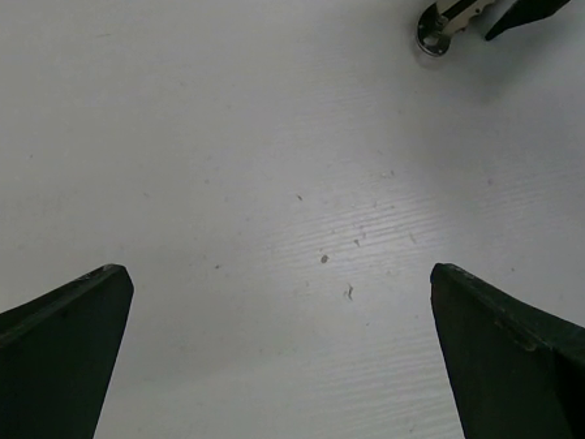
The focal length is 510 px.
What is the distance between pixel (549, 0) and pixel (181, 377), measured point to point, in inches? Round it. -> About 13 in.
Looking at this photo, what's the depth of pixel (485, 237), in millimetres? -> About 338 mm.
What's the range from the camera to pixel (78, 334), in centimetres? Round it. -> About 12 cm.
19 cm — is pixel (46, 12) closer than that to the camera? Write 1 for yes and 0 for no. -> 0
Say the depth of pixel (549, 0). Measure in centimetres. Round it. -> About 32 cm.
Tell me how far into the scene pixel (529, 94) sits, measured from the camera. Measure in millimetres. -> About 377 mm.
